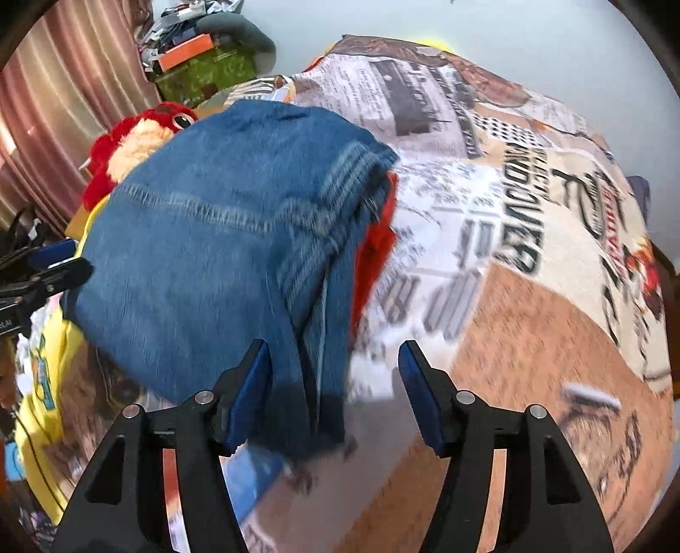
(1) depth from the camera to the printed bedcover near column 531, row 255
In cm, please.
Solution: 15.8 cm, roughly.
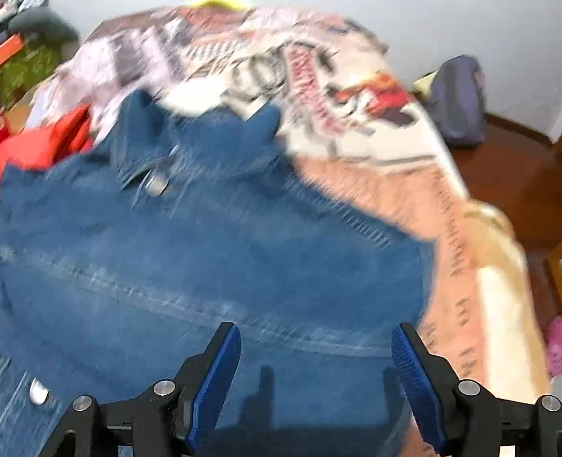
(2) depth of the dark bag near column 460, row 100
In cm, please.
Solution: 108.7 cm, roughly.
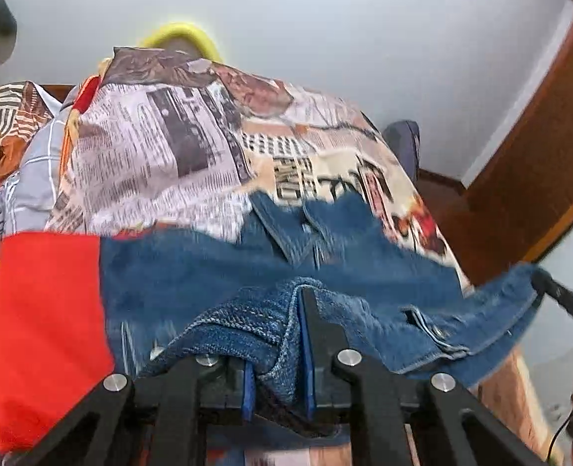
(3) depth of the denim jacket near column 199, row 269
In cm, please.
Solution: 29.4 cm, roughly.
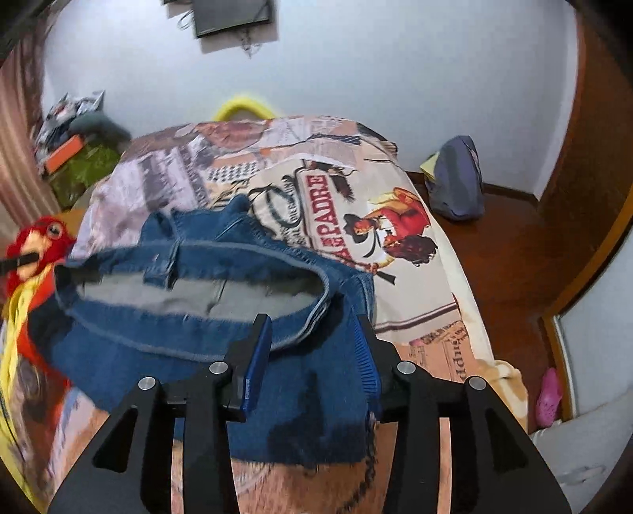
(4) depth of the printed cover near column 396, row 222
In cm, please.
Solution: 38.8 cm, roughly.
